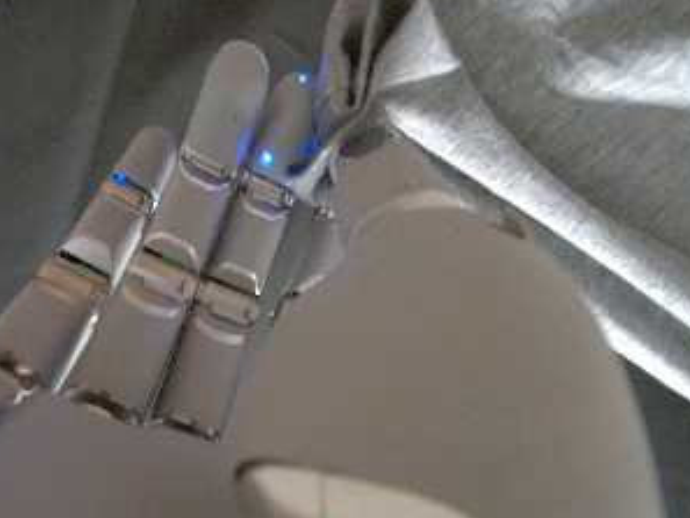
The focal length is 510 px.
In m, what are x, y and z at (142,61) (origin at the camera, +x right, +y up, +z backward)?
(-0.176, 0.158, -0.429)

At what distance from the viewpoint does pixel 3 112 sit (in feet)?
1.34

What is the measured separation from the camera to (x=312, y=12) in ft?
1.50

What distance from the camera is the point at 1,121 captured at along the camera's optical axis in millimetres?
409

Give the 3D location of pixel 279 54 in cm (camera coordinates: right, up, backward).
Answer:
(-6.1, 16.4, -45.9)

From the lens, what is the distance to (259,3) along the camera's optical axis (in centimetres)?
44.4

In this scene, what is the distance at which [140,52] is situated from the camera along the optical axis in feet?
1.40

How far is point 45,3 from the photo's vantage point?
39.5 cm

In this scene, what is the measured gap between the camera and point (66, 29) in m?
0.41

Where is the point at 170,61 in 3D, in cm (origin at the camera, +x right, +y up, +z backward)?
(-15.3, 15.9, -43.6)

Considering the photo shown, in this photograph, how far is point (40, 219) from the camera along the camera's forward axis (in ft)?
1.45

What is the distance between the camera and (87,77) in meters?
0.42
